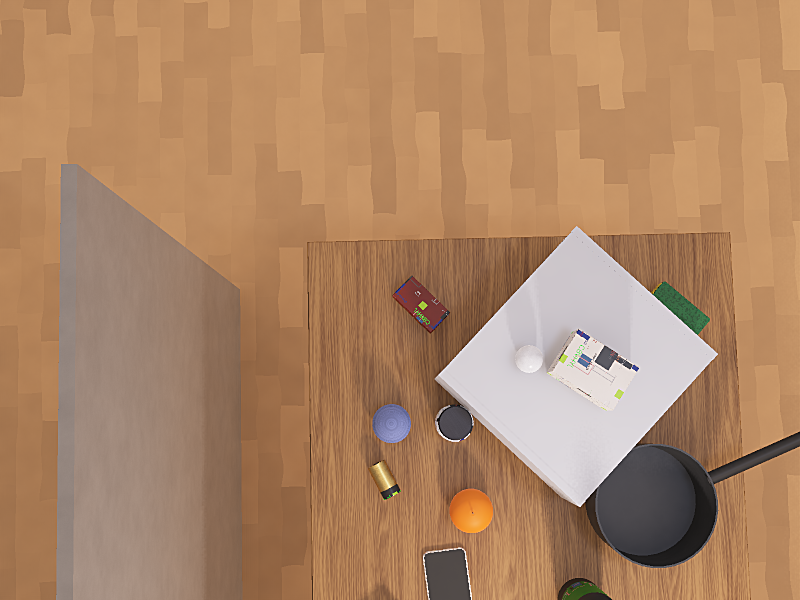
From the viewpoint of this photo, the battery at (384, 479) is 182 centimeters away.
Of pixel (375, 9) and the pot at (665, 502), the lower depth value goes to the pot at (665, 502).
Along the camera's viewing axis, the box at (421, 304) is 185 centimeters out.
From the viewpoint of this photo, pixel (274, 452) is 263 centimeters away.
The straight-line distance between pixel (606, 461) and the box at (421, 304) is 42 centimeters.
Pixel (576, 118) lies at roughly 271 centimeters from the camera.
